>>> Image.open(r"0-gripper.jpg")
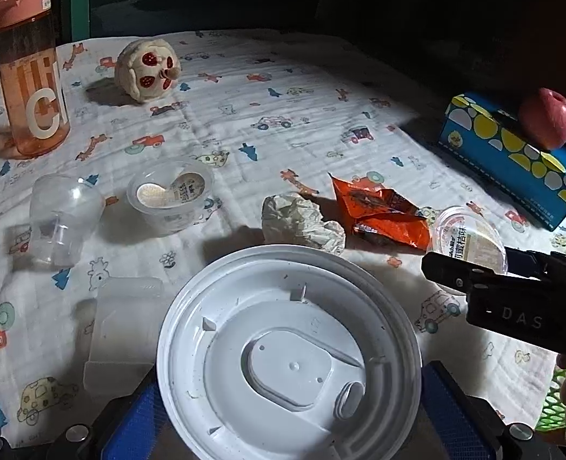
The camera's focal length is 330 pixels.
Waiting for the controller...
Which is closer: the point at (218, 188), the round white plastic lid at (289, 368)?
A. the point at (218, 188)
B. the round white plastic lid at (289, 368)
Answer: B.
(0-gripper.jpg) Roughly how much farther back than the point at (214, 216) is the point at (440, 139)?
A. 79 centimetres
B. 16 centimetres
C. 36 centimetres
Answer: B.
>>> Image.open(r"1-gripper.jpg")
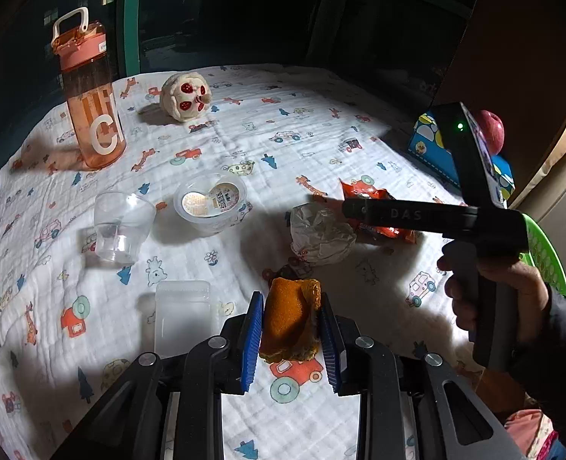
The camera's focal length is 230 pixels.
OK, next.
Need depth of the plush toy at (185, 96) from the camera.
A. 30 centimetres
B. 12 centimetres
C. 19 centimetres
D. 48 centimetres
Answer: A.
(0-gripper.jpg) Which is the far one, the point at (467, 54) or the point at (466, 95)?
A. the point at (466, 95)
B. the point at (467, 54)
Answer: B.
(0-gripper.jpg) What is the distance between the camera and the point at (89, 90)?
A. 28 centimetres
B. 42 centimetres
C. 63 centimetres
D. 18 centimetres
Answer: B.
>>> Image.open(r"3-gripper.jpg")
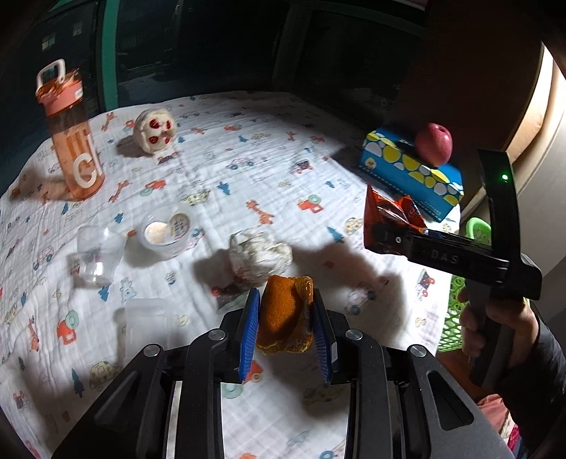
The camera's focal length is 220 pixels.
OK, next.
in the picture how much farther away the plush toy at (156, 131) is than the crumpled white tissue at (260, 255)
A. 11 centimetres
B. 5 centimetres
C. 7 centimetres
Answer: A.
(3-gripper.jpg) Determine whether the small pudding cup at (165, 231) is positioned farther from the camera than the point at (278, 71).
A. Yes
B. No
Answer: B.
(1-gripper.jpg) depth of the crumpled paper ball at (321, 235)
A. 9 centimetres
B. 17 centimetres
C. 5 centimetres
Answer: B.
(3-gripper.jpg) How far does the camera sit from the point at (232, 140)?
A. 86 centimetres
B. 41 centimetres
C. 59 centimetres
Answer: B.
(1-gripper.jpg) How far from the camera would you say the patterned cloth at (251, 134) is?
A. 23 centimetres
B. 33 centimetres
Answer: B.
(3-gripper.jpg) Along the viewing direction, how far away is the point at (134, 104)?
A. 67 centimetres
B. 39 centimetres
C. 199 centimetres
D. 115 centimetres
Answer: B.
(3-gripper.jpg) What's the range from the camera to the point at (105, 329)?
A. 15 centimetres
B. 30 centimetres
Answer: A.
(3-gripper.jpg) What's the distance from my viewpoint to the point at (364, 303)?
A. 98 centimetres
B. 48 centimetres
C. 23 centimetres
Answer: C.
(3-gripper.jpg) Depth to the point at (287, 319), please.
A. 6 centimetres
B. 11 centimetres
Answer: B.
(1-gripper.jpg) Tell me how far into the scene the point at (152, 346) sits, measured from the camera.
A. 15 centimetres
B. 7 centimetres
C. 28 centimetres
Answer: A.
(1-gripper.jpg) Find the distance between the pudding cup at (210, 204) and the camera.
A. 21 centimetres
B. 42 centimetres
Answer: A.
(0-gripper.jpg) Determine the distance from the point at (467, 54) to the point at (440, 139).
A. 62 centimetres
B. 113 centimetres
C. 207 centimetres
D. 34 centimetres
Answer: D.
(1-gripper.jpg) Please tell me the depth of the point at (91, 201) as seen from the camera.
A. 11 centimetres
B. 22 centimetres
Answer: B.
